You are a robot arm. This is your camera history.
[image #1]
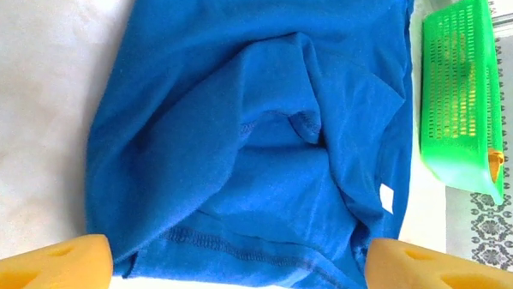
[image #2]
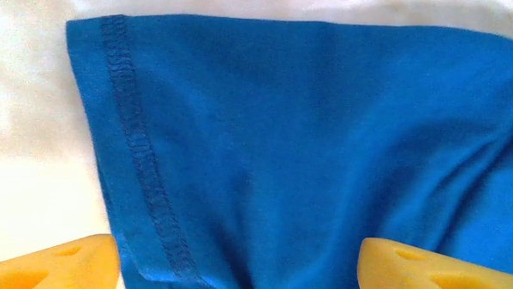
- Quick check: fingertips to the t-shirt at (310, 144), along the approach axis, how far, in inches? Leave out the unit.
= 2.1
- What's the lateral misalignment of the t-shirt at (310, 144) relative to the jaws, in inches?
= right by 1.2
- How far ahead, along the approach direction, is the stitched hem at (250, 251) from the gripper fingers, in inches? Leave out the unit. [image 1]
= 3.7
